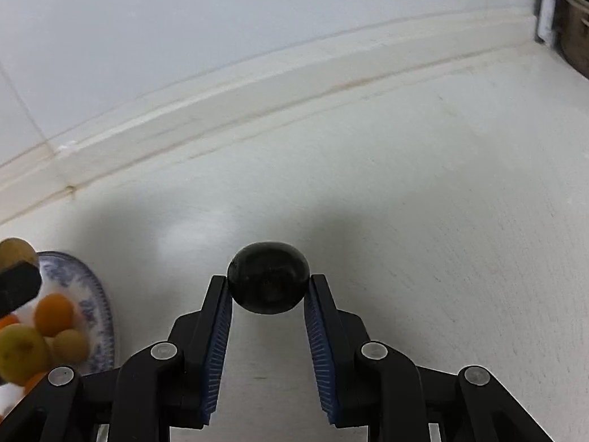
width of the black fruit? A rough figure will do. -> 3 cm
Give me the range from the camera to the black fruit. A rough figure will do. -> 11 cm
